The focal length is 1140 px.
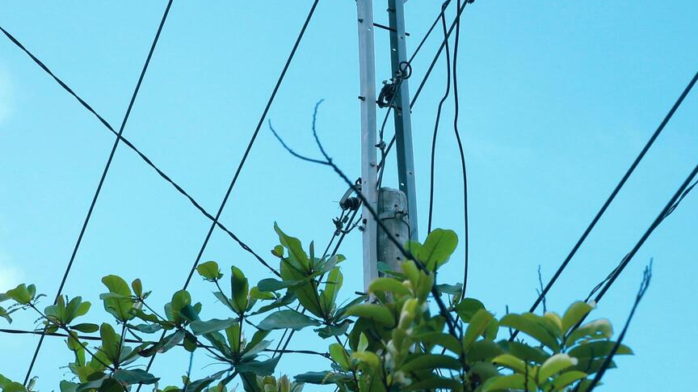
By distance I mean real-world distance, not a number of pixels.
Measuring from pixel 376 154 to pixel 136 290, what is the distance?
116cm

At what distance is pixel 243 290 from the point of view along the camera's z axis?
145 inches

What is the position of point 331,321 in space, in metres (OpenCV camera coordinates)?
(-0.05, 0.39, 3.55)

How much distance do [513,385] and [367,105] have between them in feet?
9.14

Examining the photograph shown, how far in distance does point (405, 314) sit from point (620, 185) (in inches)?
62.1

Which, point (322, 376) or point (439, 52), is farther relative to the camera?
point (439, 52)

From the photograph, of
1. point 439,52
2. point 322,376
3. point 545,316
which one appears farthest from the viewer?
point 439,52

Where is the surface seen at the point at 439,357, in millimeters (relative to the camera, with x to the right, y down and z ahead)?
(188, 338, 2380)

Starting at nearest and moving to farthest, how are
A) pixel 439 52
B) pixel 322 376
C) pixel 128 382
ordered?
pixel 322 376
pixel 128 382
pixel 439 52

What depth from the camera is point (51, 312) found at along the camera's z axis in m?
4.52

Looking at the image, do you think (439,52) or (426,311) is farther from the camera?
(439,52)

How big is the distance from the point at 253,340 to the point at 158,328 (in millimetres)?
418

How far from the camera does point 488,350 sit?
2265mm

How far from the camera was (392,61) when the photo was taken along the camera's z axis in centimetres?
494

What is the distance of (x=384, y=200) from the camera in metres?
4.50

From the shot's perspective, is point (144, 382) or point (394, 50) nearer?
point (144, 382)

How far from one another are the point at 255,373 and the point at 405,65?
1763 mm

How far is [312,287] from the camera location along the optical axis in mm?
3556

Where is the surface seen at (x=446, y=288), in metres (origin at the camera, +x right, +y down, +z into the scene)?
(0.29, 0.28, 3.42)

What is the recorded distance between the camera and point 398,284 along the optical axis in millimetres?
2264

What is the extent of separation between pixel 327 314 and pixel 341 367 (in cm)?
18

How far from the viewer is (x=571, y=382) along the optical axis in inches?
82.4

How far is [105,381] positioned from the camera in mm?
4153
